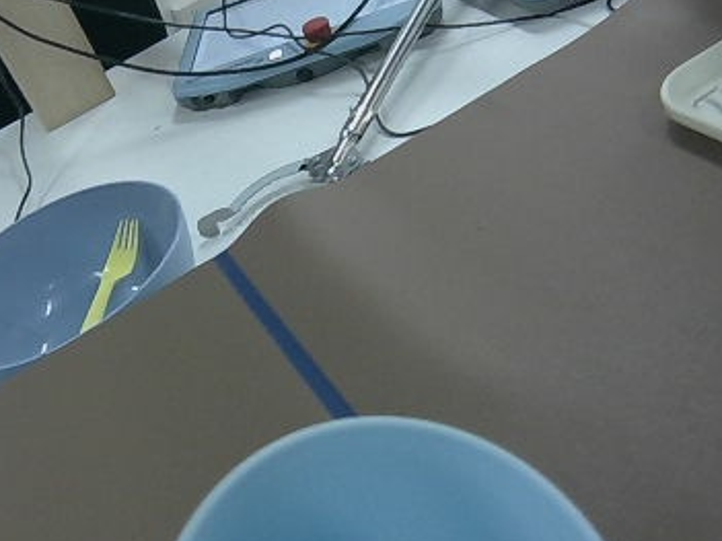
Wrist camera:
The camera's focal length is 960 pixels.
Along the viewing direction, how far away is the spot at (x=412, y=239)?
52.9 centimeters

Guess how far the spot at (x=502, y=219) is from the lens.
51.7 centimeters

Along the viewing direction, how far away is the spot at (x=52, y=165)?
101.5 centimeters

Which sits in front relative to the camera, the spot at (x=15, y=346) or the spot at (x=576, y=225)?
The spot at (x=576, y=225)

